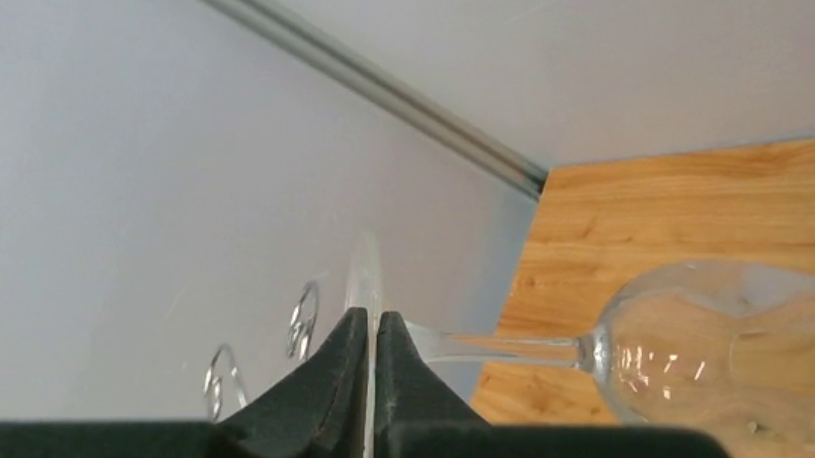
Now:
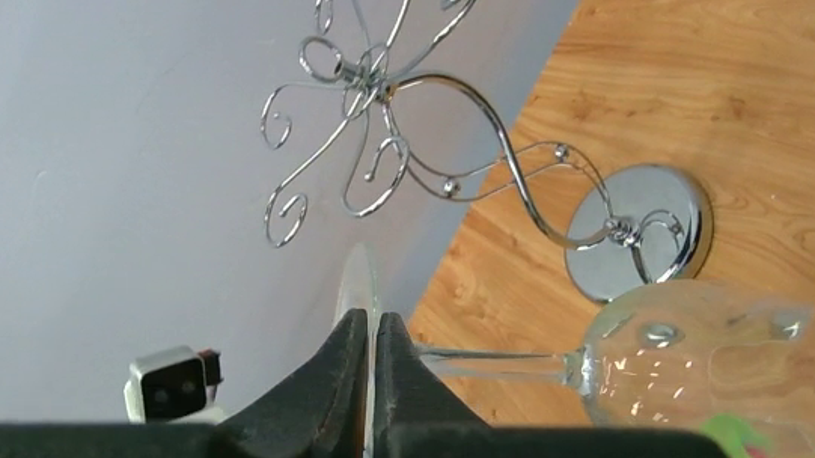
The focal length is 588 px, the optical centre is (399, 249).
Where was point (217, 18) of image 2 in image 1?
[116, 356]
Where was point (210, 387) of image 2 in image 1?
out of view
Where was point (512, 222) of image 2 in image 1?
out of view
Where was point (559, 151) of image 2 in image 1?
hidden
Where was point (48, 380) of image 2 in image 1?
out of view
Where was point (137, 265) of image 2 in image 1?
out of view
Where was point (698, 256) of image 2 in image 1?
out of view
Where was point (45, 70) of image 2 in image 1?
out of view
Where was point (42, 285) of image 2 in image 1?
out of view
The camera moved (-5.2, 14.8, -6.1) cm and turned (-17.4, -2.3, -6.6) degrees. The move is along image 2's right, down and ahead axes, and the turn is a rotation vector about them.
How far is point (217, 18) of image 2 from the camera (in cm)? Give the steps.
In image 1: (116, 356)
Lens distortion: small
With the camera's turn undone = (116, 356) rotated by (17.4, 2.3, 6.6) degrees = (145, 145)
Shift in y = 145 - 18 = 127 px
Pixels from centre = 145 - 249 = -104 px
Depth = (focal length * move down - pixels from centre * move ahead) / shift = (588 * 14.8 - (-104) * (-6.1)) / 127 = (8702.4 - 634.4) / 127 = 8068 / 127 = 63.5 cm
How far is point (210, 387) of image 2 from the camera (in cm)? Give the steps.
In image 1: out of view, so can't triangulate
Estimated depth ~ 40.3 cm
